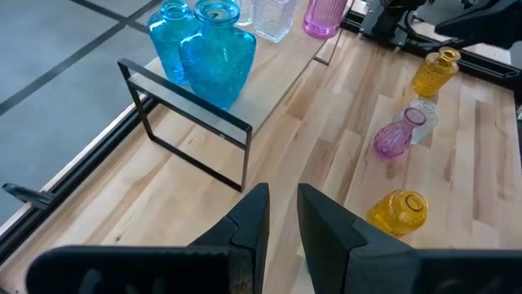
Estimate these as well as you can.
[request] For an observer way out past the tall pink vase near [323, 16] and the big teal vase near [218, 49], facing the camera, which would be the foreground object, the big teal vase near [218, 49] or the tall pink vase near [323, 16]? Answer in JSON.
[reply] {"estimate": "the tall pink vase"}
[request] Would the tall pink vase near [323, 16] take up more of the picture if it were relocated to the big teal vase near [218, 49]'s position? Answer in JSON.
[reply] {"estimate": "yes"}
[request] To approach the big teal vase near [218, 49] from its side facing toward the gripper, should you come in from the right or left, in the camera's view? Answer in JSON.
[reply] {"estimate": "right"}
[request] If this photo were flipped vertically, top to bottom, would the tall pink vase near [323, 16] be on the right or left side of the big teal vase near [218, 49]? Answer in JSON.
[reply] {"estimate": "right"}
